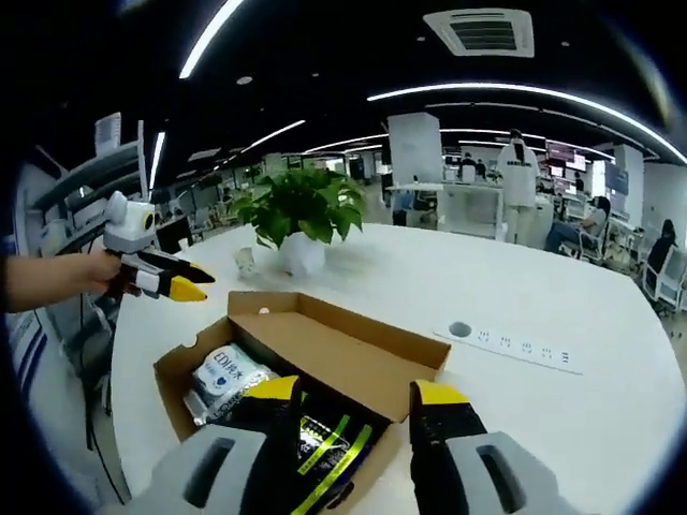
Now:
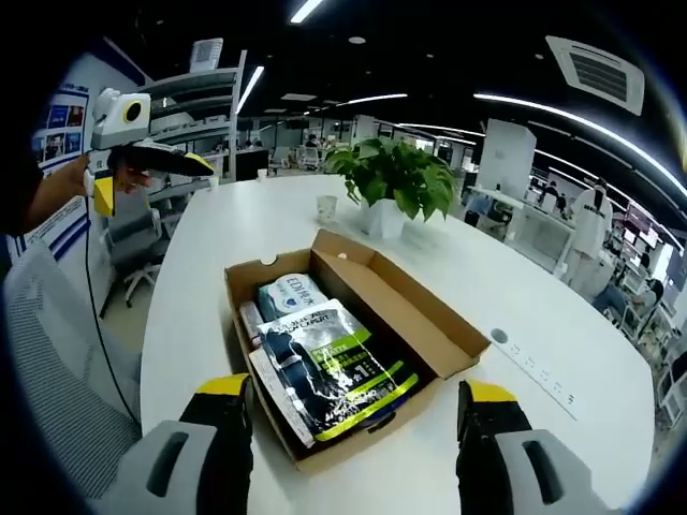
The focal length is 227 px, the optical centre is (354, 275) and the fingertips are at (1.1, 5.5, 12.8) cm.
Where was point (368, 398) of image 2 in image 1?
[320, 471]
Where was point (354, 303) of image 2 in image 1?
[280, 363]
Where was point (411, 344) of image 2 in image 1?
[349, 395]
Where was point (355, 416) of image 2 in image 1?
[310, 497]
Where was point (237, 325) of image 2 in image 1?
[181, 419]
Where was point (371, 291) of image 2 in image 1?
[299, 341]
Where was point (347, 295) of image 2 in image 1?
[271, 357]
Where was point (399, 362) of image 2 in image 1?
[345, 416]
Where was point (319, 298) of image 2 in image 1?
[247, 369]
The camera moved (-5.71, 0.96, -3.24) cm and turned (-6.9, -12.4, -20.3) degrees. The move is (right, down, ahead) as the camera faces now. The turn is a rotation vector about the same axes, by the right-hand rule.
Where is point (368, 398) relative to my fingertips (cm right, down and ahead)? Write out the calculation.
In image 1: (320, 471)
Lens distortion: too large to triangulate
Depth: about 19.0 cm
Right of the camera: about 1.3 cm
Down from the camera: about 11.5 cm
Offset = (right, down, depth) - fingertips = (1.3, 11.5, 19.0) - (1.1, 5.5, 12.8) = (0.2, 6.0, 6.2) cm
If I closed now, would that point be between the fingertips? no
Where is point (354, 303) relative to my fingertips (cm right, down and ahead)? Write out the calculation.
In image 1: (280, 363)
Lens distortion: too large to triangulate
Depth: about 29.6 cm
Right of the camera = (x - centre x) * depth / focal length = (354 - 354) * 29.6 / 227 = 0.0 cm
Down from the camera = (y - centre y) * depth / focal length = (303 - 275) * 29.6 / 227 = 3.7 cm
Offset = (right, down, depth) - fingertips = (0.0, 3.7, 29.6) - (1.1, 5.5, 12.8) = (-1.1, -1.8, 16.8) cm
If I closed now, would that point be between the fingertips? no
